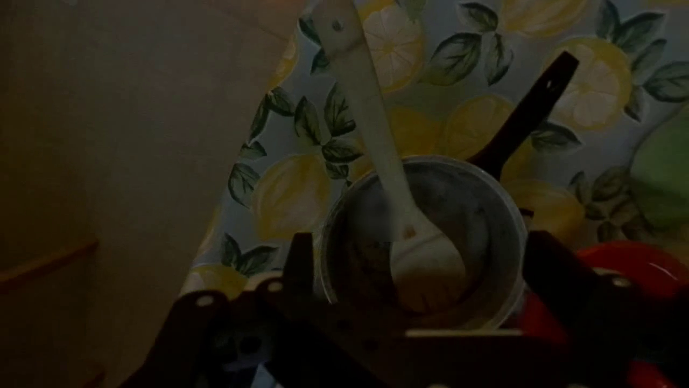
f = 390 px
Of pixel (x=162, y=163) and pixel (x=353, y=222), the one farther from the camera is pixel (x=162, y=163).
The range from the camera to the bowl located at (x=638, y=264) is 0.309 meters.
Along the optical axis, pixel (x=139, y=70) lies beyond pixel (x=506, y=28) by 0.807 meters.
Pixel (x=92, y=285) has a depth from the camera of 1.235 meters.
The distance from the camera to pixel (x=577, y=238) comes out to 0.359 meters.
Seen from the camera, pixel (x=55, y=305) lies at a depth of 1.252 meters.
